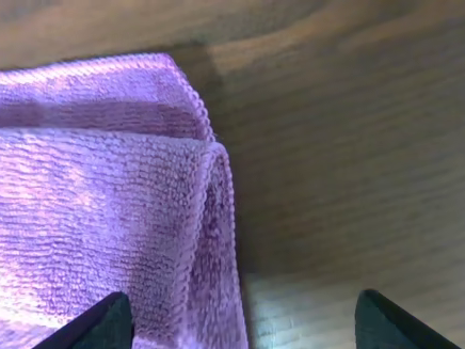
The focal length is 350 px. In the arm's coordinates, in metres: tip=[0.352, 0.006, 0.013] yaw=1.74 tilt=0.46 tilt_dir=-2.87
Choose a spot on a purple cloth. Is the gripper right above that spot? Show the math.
Purple cloth: pixel (67, 185)
Where the gripper would land: (241, 301)
Gap right in the picture ~ -0.051 m
Gap up in the picture ~ 0.036 m
Picture right, in the arm's axes = (cos(yaw), sin(yaw)) = (cos(1.74), sin(1.74)) = (-0.168, 0.986)
Picture up, in the arm's axes = (-sin(yaw), cos(yaw)) = (-0.986, -0.168)
Move = gap right * picture right + gap up * picture up = -0.051 * (-0.168, 0.986) + 0.036 * (-0.986, -0.168) = (-0.027, -0.056) m
Goal = tip + move = (0.352, 0.006) + (-0.027, -0.056) = (0.325, -0.050) m
Length of the move = sqrt((-0.027)**2 + (-0.056)**2) = 0.062 m
Lined up (within 0.02 m)? 0.062 >= 0.02, so no
